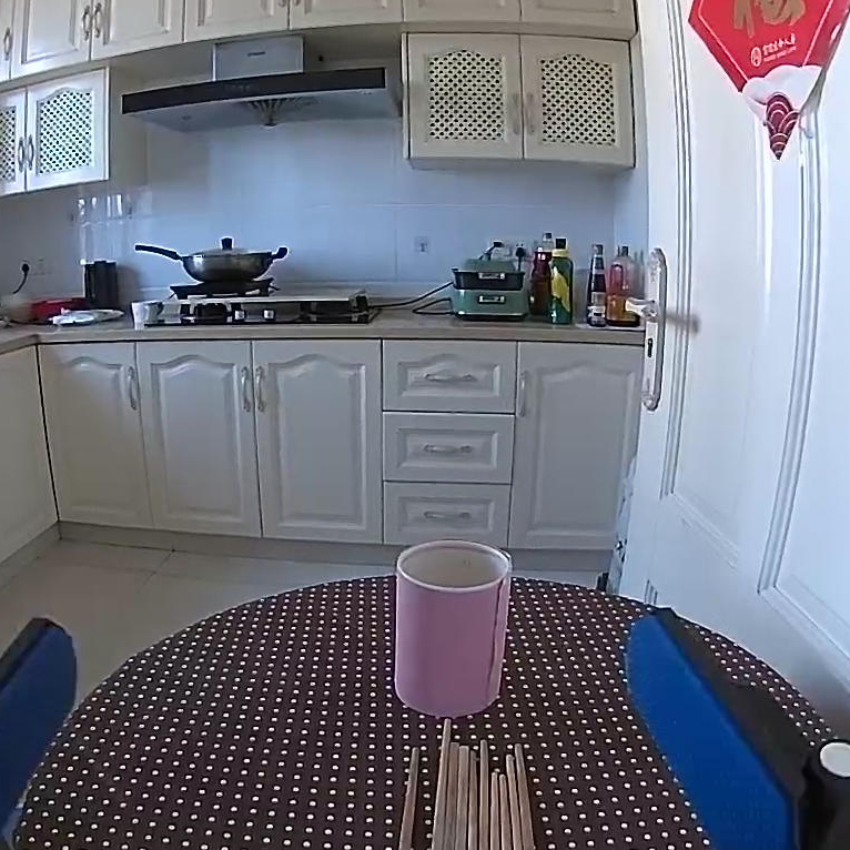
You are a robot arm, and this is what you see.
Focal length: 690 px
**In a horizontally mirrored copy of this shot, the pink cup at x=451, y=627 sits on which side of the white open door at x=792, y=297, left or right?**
Right

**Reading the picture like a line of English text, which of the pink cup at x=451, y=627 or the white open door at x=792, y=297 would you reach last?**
The white open door

